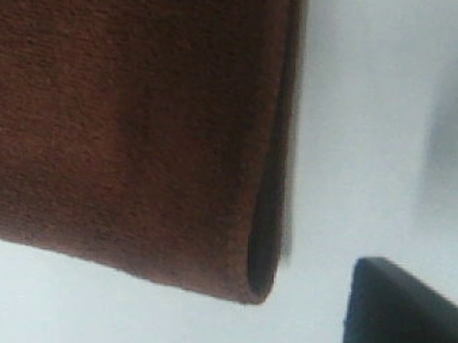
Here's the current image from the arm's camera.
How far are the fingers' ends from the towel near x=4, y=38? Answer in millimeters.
85
